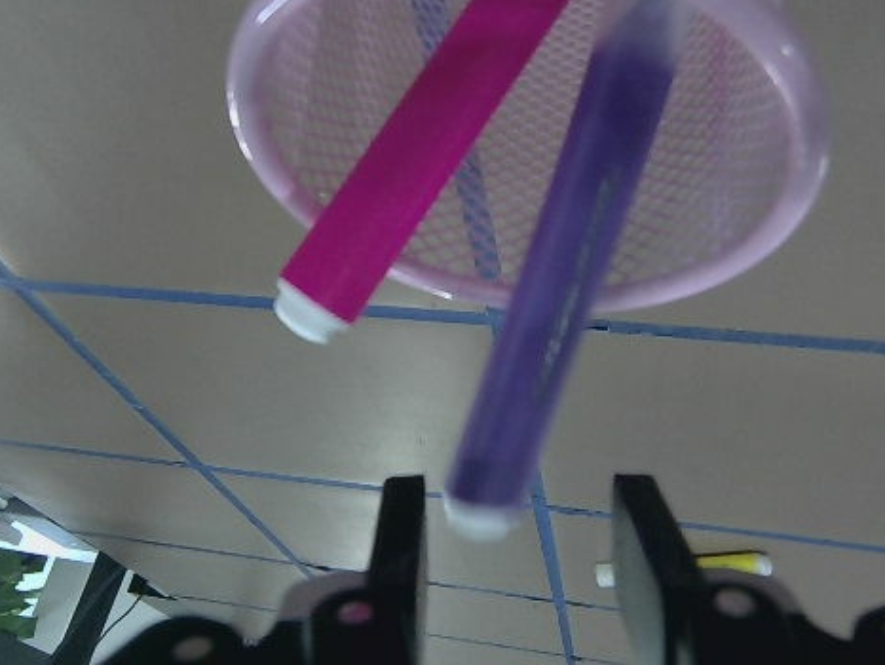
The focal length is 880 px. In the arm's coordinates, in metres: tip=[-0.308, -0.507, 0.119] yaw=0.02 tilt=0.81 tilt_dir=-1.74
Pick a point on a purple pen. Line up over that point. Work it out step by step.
Purple pen: at (623, 94)
Where the gripper would land: (587, 39)
Gap right in the image ≈ 0.007 m
Gap up in the image ≈ 0.061 m (as if seen from straight overhead; perspective puts the point's pixel below the landing spot)
Image right, in the arm's axes = (cos(yaw), sin(yaw)) = (cos(0.02), sin(0.02)) = (1.000, 0.020)
Image up, in the arm's axes = (-sin(yaw), cos(yaw)) = (-0.020, 1.000)
Move = gap right · image right + gap up · image up = 0.007 · (1.000, 0.020) + 0.061 · (-0.020, 1.000) = (0.006, 0.061) m
Target = tip + move = (-0.308, -0.507) + (0.006, 0.061) = (-0.302, -0.446) m
Length of the move = √(0.006² + 0.061²) = 0.061 m
Already lined up (within 0.02 m)? 0.061 ≥ 0.02, so no
